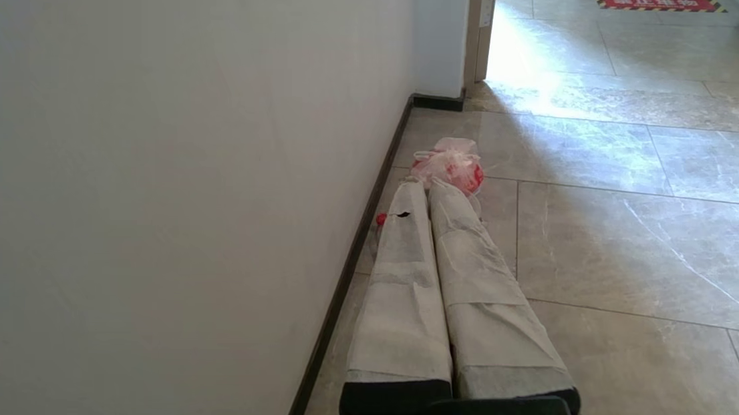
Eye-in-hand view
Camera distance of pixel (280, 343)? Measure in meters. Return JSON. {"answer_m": 0.653}
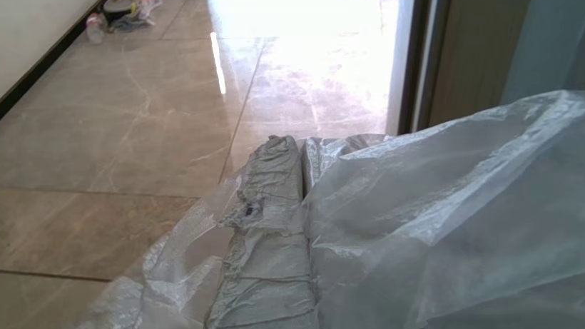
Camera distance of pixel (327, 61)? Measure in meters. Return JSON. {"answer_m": 1.534}
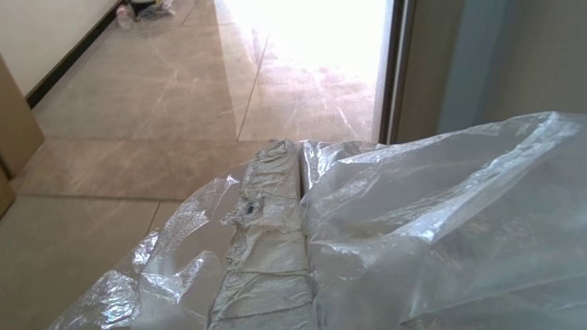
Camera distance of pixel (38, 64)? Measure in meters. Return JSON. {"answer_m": 1.481}
